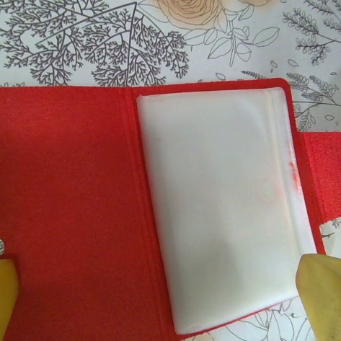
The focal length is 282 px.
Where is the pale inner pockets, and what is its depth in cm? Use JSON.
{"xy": [221, 204], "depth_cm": 12.9}
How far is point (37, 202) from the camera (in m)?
0.104
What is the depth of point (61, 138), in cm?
10.9
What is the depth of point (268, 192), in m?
0.138
